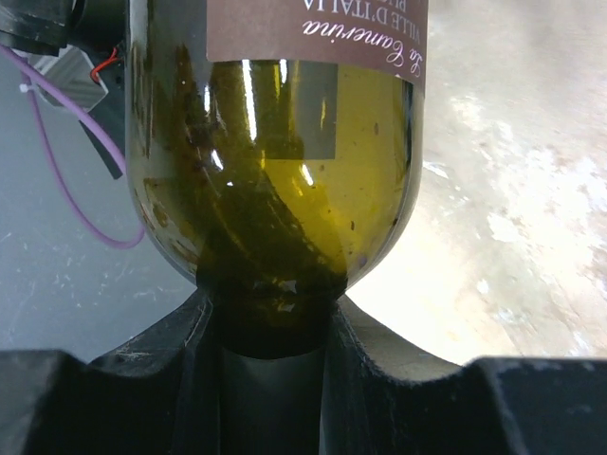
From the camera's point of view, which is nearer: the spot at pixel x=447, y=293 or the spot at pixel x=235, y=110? The spot at pixel x=235, y=110.
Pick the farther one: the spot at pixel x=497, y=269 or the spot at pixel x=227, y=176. The spot at pixel x=497, y=269.
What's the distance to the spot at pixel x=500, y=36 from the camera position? 29.5 cm.
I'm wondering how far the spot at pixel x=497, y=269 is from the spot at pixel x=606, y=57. 15.9 cm.
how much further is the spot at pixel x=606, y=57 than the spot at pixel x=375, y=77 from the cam 19.5 cm.
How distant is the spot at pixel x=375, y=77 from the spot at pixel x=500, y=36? 25.9 cm.
